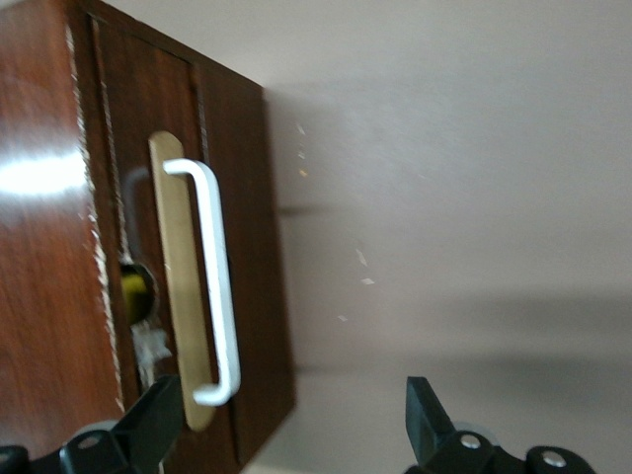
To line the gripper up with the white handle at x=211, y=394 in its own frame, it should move 6 cm left and 5 cm down.
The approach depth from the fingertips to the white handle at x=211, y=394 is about 8 cm.
